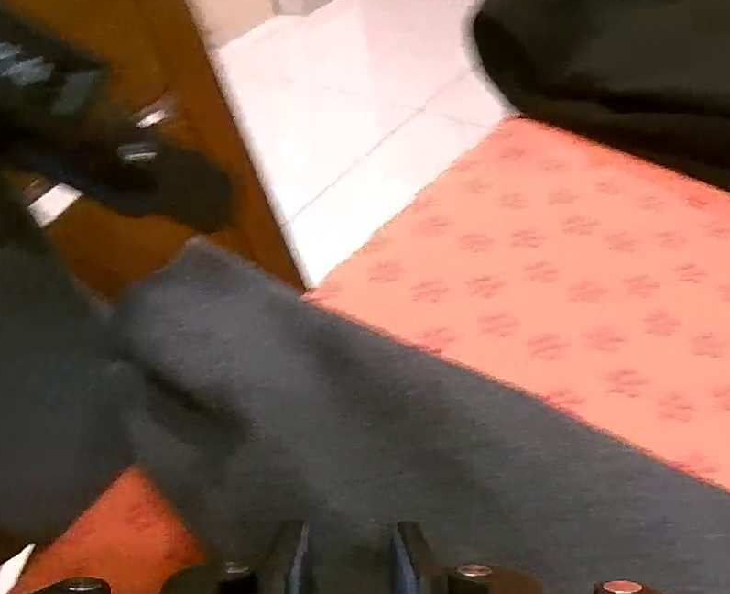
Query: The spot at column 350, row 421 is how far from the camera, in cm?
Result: about 17 centimetres
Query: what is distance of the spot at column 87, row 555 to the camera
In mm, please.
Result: about 182 millimetres
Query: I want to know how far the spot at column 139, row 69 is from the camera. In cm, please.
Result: about 32 centimetres
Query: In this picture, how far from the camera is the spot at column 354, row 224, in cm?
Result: about 154 centimetres
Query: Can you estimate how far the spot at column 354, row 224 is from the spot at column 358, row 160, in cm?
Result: about 26 centimetres
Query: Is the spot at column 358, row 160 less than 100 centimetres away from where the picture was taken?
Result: no
